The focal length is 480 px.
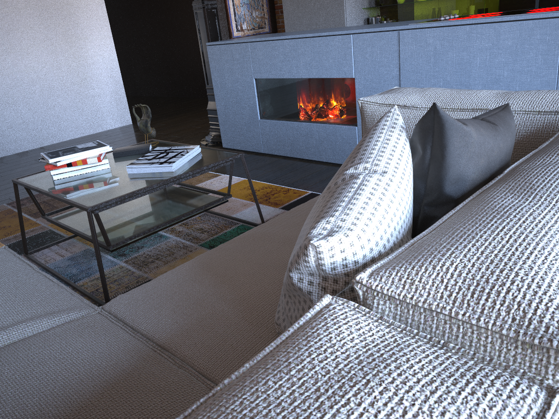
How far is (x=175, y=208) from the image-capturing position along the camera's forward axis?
2.23 meters

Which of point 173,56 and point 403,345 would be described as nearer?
point 403,345

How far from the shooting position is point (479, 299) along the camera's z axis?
1.68 ft

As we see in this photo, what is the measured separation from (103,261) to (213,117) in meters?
2.27

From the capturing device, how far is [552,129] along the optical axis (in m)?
1.33

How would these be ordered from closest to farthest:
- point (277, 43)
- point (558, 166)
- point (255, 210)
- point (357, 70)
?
point (558, 166)
point (255, 210)
point (357, 70)
point (277, 43)

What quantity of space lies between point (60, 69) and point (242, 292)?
4.79 m

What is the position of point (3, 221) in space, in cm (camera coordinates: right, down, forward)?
(-166, 6, 291)

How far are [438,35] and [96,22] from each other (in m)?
4.04

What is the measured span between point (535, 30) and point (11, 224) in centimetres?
294

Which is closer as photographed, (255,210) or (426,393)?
(426,393)

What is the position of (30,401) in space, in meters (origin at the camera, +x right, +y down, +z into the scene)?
(-0.41, 0.31, 0.81)

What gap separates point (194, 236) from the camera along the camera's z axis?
2.38 meters

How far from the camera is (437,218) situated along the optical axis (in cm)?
91

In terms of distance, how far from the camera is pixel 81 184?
6.60 ft

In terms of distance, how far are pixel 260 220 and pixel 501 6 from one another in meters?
4.04

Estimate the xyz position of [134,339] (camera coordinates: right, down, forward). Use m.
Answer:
(-0.31, 0.27, 1.02)

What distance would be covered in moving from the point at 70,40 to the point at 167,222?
3914 mm

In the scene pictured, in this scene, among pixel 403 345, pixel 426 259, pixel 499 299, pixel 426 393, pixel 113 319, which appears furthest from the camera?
pixel 113 319

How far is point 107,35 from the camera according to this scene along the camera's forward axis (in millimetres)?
5299

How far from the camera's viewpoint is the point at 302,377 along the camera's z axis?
0.43 m

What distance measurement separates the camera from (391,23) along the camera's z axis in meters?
3.13
